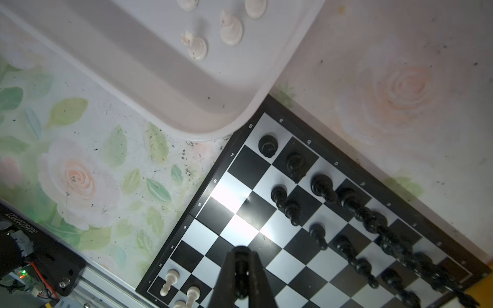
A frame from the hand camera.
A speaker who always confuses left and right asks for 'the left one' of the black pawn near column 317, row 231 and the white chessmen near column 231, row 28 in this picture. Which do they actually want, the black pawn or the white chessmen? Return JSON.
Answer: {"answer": "the black pawn"}
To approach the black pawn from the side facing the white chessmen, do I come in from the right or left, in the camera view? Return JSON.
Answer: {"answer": "left"}
